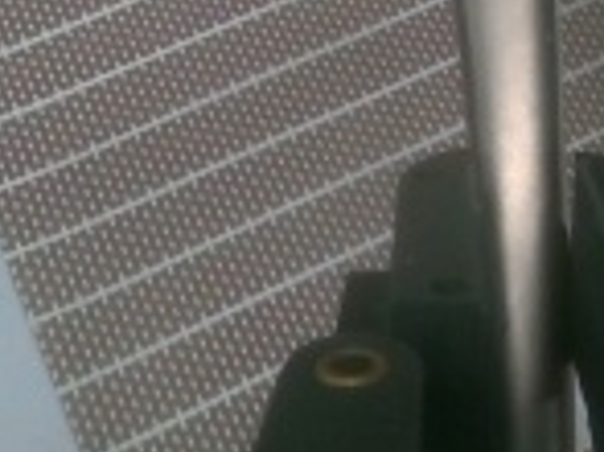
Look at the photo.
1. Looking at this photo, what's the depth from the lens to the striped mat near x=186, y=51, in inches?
6.7 inches
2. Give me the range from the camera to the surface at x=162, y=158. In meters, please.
0.166 meters
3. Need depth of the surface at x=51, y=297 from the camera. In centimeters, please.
16.2 centimeters
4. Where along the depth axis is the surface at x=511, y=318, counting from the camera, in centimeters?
9.0 centimeters
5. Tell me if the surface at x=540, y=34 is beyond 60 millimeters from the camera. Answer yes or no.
Yes
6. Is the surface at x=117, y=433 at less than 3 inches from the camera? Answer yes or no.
No
